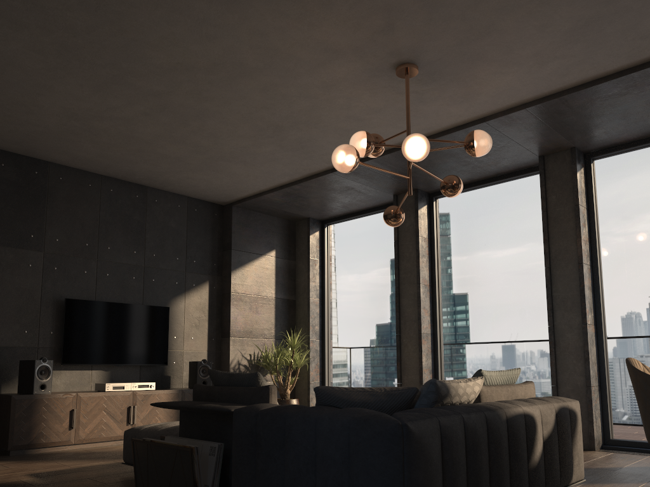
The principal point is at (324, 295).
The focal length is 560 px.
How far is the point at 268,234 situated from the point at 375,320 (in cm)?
200

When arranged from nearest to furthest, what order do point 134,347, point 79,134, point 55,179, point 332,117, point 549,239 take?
point 332,117 < point 79,134 < point 549,239 < point 55,179 < point 134,347

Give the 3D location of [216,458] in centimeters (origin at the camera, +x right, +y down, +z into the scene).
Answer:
(-61, 92, 316)

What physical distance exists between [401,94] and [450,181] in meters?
0.84

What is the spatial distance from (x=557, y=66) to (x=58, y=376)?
18.3 feet

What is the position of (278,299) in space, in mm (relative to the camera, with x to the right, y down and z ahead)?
(-678, 70, 8144)

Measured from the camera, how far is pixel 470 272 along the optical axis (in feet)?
22.0

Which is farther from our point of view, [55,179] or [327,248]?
[327,248]

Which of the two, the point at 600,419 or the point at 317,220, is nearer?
the point at 600,419

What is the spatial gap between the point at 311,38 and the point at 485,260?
3619 mm

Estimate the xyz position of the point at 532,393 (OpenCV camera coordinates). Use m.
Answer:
(1.38, 0.66, 3.72)

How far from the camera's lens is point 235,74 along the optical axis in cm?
436

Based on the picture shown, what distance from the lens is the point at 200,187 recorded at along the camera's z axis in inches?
278

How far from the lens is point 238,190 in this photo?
23.6 feet

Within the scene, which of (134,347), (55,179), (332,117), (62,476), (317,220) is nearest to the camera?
(62,476)

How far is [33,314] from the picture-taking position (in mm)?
5885

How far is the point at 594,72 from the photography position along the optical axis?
4.35 metres

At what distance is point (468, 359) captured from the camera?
6618 mm

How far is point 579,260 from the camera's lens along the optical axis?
5.55 m

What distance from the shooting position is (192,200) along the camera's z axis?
24.5ft

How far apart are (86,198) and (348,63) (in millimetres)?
3701

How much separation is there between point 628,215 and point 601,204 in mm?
291

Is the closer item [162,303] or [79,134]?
[79,134]
